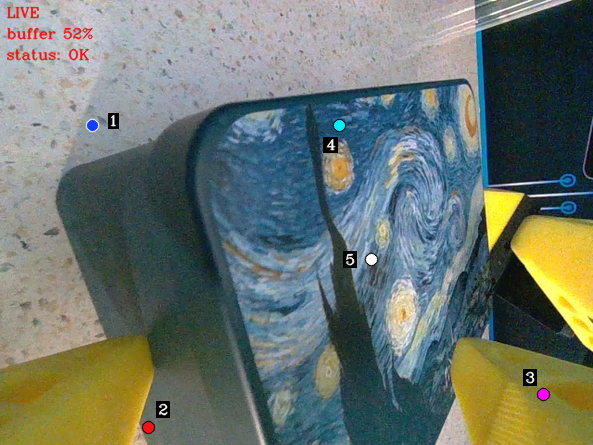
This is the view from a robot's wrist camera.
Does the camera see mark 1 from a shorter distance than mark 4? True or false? false
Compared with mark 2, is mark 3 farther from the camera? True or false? false
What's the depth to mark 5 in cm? 9.7 centimetres
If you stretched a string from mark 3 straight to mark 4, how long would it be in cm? 6.7 centimetres
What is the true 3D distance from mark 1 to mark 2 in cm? 9.7 centimetres
